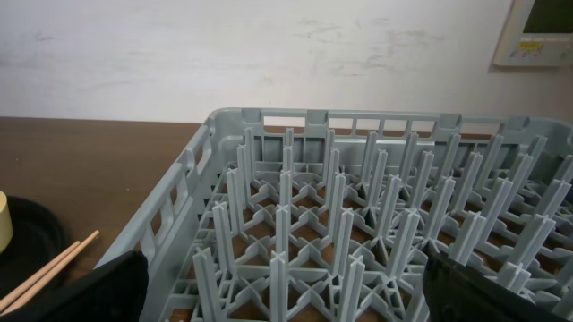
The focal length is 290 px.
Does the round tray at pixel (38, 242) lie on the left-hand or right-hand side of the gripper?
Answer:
left
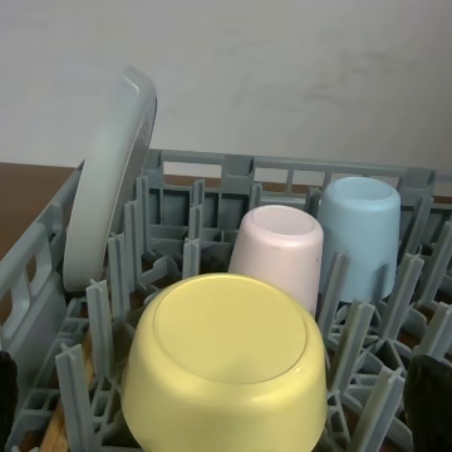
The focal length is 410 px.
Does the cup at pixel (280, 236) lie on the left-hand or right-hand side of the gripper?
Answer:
right
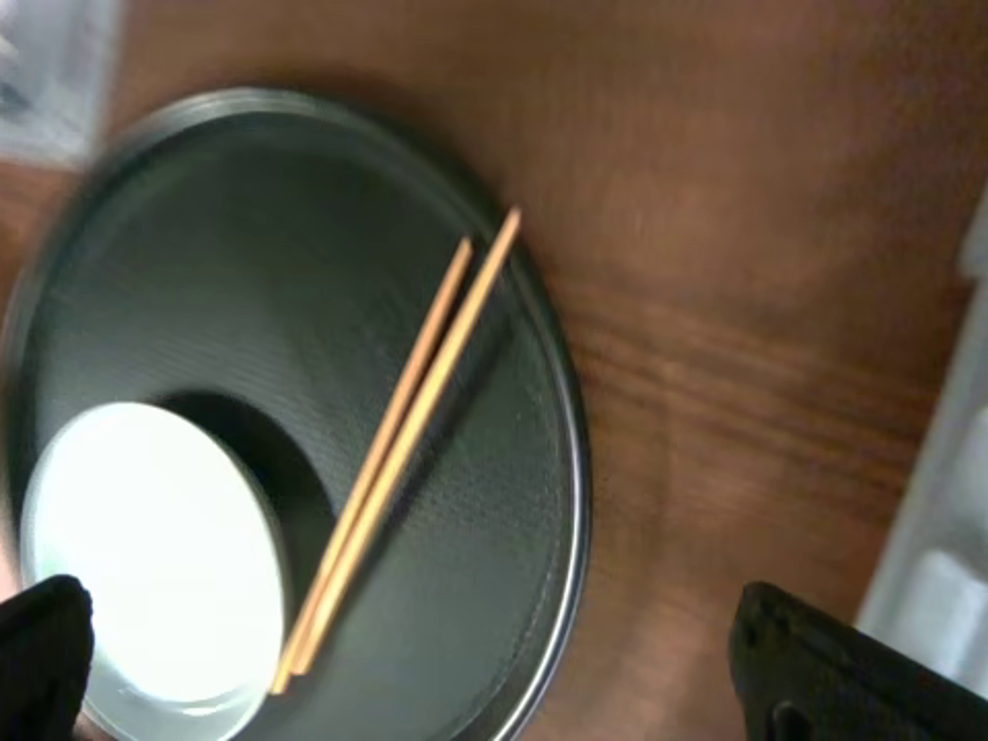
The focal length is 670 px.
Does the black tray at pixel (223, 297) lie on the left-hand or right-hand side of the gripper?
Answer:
left
